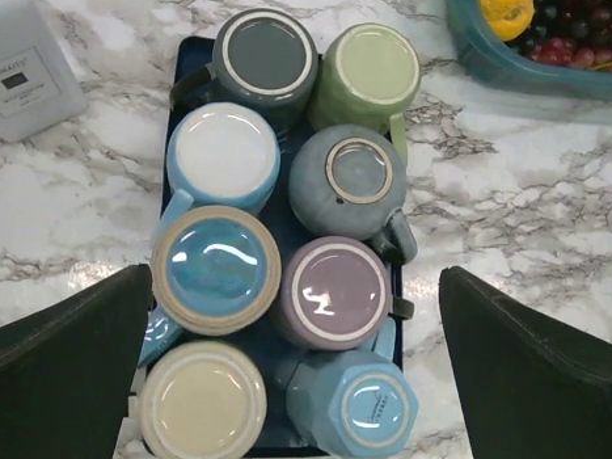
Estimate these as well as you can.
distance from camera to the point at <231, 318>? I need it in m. 0.327 m.
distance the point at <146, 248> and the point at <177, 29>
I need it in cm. 21.1 cm.
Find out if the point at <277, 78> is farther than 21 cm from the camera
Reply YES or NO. YES.
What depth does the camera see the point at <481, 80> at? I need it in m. 0.534 m.
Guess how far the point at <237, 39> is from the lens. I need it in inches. 15.6 in.
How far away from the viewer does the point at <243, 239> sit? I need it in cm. 33.9 cm.
